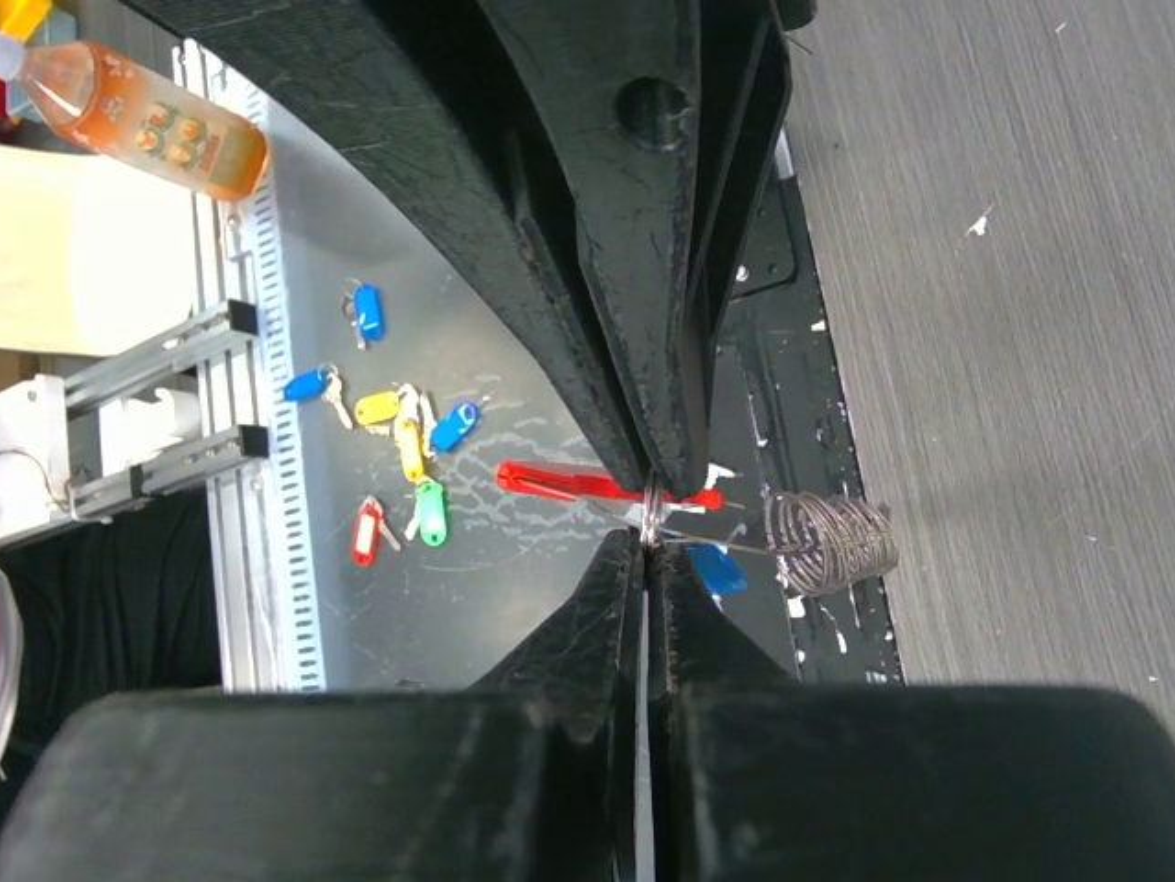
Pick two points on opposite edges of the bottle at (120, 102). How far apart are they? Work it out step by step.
Actual size ≈ 7.5 cm
Endpoints: (97, 151), (139, 66)
Size in pixels = sqrt((139 - 97)^2 + (151 - 66)^2) = 95 px
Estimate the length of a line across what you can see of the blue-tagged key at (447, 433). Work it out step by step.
Actual size ≈ 4.9 cm
Endpoints: (432, 449), (475, 406)
Size in pixels = sqrt((475 - 432)^2 + (449 - 406)^2) = 61 px
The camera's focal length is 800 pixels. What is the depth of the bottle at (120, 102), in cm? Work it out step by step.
Distance from the camera = focal length * actual size / size in pixels = 800 * 7.5 / 95 = 63.2 cm
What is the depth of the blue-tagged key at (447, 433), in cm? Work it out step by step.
Distance from the camera = focal length * actual size / size in pixels = 800 * 4.9 / 61 = 64.3 cm
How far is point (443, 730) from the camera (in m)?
0.03
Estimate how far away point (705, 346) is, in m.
0.14
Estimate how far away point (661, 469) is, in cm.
14.1
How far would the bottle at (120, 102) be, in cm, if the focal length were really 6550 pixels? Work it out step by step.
Distance from the camera = focal length * actual size / size in pixels = 6550 * 7.5 / 95 = 517.1 cm
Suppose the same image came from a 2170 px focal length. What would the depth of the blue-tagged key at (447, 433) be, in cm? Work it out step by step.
Distance from the camera = focal length * actual size / size in pixels = 2170 * 4.9 / 61 = 174.3 cm
